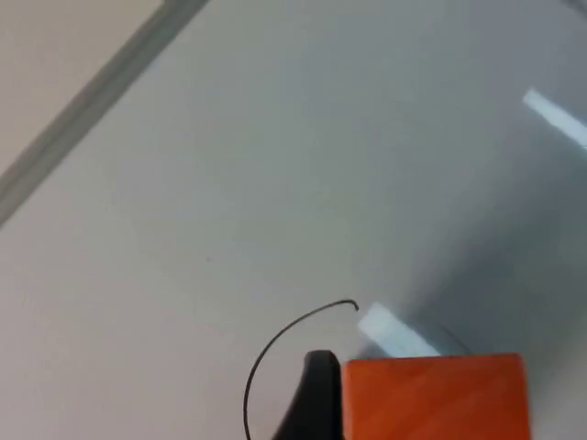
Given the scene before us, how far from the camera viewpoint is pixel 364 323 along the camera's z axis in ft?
0.867

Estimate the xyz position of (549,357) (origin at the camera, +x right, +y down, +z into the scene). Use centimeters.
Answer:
(11.8, 6.0, 26.5)

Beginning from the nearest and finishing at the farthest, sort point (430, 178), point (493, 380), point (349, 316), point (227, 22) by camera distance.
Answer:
point (493, 380) → point (349, 316) → point (430, 178) → point (227, 22)

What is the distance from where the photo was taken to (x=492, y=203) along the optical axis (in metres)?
0.285

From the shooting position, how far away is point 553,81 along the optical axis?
307mm

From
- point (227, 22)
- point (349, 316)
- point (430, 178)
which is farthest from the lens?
point (227, 22)

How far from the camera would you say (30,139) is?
28.6 cm

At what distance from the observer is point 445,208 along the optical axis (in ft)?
0.927

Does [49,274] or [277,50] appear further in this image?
[277,50]

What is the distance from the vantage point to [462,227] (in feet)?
0.920

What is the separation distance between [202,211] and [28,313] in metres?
0.091

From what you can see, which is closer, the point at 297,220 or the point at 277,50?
the point at 297,220

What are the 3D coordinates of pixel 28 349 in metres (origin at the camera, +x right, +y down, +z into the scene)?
(-0.120, 0.054, 0.255)

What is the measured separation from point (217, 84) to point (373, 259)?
0.123 m

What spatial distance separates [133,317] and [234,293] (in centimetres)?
4.7

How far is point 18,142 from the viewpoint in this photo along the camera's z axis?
0.285 metres

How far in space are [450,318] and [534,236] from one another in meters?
0.061

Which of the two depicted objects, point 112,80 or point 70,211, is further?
point 112,80

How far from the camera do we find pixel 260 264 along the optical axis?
0.270 m

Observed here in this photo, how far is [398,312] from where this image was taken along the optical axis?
26.7 centimetres

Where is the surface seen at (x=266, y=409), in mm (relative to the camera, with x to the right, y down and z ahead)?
(-13, 80, 251)

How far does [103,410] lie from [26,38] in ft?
0.657

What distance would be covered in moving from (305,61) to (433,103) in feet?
0.234
